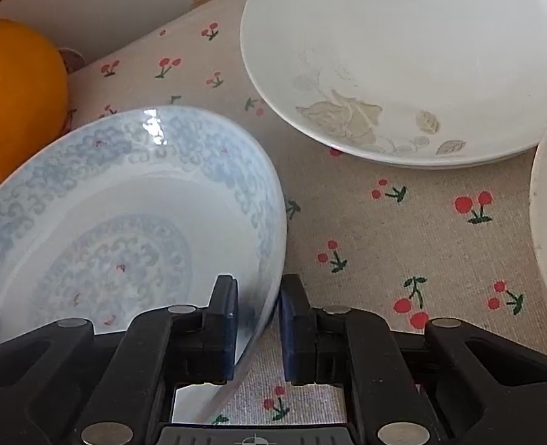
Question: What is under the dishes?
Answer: A cloth with a cherry print.

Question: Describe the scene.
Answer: A black gripper holds the rim of a white dish with a blue pattern. Another white dish with a floral design is at the upper right, and all of it is over a beige cloth printed with red cherries. Part of a rounded orange object shows at the upper left, and the edge of another pale item is at the right.

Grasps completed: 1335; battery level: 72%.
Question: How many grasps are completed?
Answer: 1335 grasps are completed.

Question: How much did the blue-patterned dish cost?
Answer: I can't tell its price from the photo.

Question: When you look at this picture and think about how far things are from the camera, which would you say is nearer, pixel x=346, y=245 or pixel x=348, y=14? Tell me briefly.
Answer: Between pixel x=346, y=245 and pixel x=348, y=14, the lens is nearest to pixel x=346, y=245.

